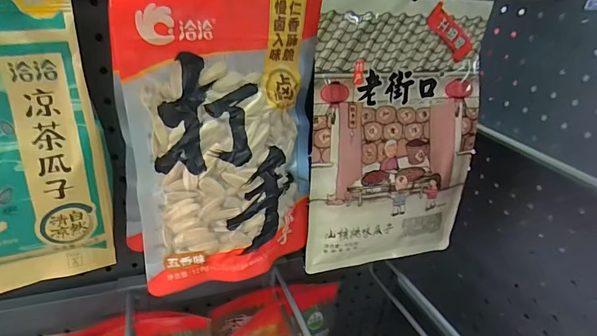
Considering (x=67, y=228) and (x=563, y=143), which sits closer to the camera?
(x=67, y=228)

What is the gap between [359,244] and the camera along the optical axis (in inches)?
14.94

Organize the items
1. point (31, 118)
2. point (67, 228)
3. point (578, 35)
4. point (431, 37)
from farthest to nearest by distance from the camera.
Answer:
1. point (578, 35)
2. point (431, 37)
3. point (67, 228)
4. point (31, 118)

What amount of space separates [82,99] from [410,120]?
0.881ft

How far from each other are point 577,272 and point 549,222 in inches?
2.23

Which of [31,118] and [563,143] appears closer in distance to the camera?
[31,118]

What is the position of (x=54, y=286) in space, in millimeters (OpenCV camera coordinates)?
(-234, 114, 360)

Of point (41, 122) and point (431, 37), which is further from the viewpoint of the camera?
point (431, 37)

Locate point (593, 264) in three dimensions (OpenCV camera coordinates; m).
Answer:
(0.294, 0.097, 0.415)

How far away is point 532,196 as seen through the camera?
18.72 inches

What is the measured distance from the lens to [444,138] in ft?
1.233

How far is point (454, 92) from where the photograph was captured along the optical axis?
37.1 centimetres

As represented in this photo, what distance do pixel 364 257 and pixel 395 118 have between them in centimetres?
14.1

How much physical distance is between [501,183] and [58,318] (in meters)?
0.529

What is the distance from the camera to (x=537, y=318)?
480 millimetres

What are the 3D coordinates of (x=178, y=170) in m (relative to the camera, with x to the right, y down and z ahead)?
(-0.084, 0.002, 0.270)

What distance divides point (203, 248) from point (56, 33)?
0.574 ft

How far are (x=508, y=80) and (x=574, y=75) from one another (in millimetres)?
72

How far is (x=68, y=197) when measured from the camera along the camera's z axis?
0.270m

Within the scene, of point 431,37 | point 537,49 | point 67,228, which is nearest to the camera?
point 67,228

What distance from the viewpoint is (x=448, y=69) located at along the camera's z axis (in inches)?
14.45

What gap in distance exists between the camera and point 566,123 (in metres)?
0.423

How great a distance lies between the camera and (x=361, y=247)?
383mm
